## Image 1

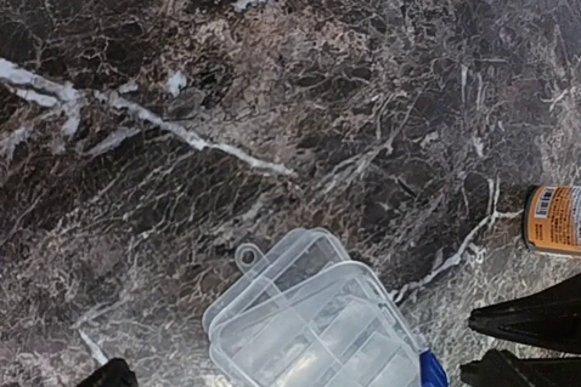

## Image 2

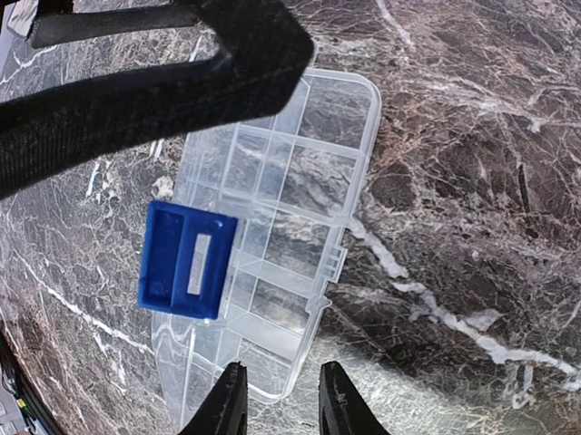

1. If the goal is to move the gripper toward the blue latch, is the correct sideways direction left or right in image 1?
right
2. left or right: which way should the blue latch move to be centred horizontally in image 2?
right
